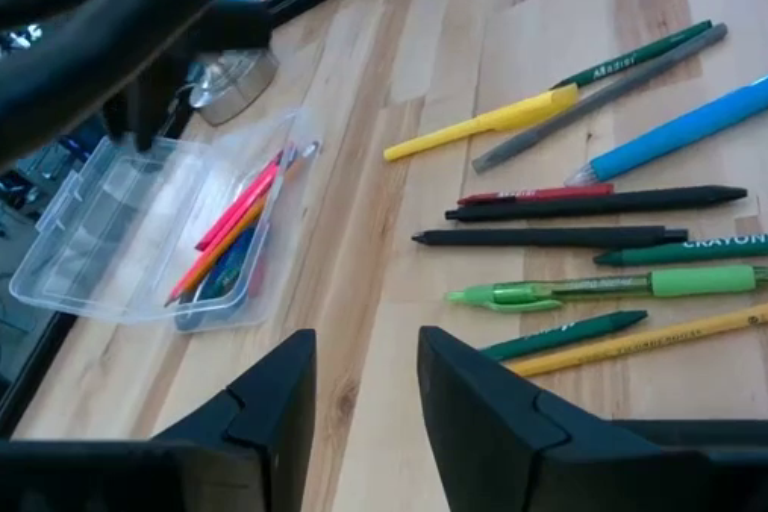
**To shift a digital zoom from framing the orange pencil near 215,252 to framing the yellow pencil near 767,309, which horizontal direction must the view pan in the image, right or left?
1. left 2. right**
2

**Of the two sideways gaps around the orange pencil near 215,252, is the gap to the left border the larger one?
1. no 2. yes**
1

**With one ping from a sonar on the camera, would it pick up the echo off the orange pencil near 215,252 after the one off the yellow pencil near 767,309?
1. yes 2. no**
1

**Adding atmospheric haze in post, where far objects fade toward gray, which of the yellow pencil near 767,309 or the orange pencil near 215,252 would keep more of its original color?
1. the orange pencil 2. the yellow pencil**
2

